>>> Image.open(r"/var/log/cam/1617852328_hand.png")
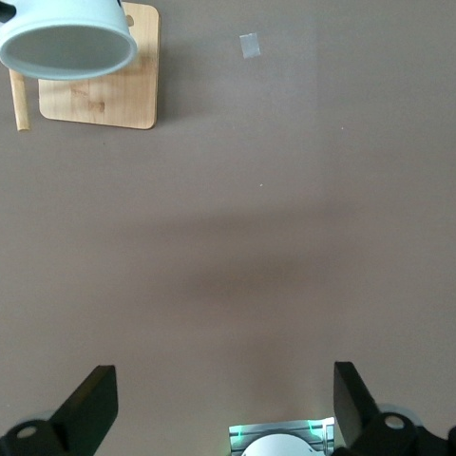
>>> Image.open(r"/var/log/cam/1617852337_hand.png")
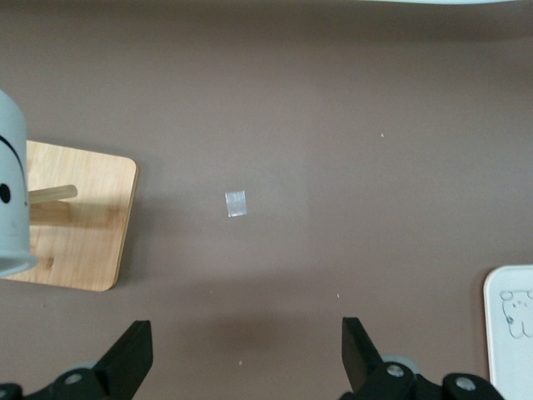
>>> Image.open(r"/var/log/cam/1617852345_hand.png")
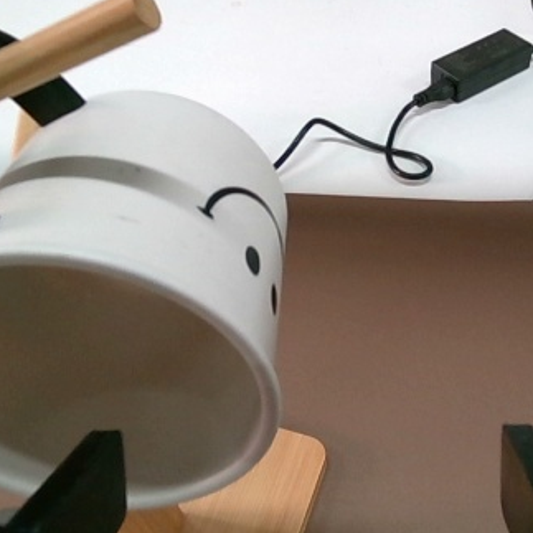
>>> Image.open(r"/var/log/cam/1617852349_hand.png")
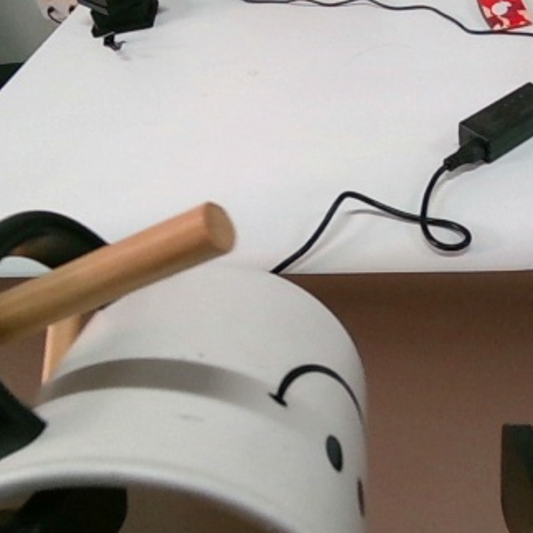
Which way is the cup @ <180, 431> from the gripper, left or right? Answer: left
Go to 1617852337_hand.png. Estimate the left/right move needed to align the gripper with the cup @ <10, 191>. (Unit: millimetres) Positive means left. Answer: 109
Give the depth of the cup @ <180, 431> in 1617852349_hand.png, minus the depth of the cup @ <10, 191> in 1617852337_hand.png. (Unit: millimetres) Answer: -23
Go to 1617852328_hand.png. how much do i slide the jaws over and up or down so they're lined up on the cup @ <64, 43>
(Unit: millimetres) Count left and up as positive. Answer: (147, 208)
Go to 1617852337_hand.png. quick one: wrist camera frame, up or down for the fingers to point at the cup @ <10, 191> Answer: up
